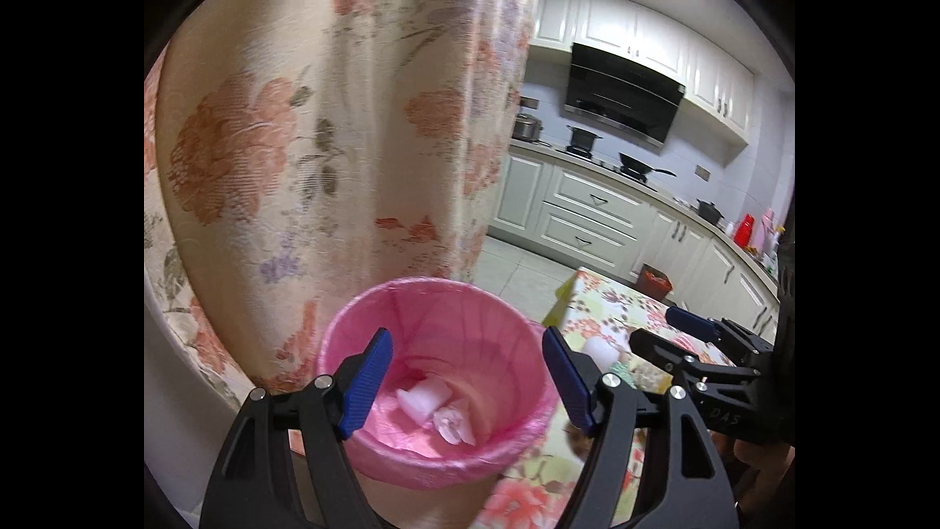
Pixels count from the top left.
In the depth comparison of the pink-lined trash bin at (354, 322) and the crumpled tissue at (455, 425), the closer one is the pink-lined trash bin.
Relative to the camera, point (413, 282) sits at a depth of 31.9 centimetres.
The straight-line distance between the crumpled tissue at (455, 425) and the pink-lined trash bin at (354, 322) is 21.4 centimetres.
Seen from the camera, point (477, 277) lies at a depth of 153.6 centimetres.
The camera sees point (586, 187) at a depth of 149.7 centimetres.
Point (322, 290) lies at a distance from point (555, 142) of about 217.9 centimetres.
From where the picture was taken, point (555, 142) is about 187.6 centimetres away.
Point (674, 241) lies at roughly 133.3 centimetres from the camera.
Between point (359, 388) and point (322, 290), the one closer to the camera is point (359, 388).
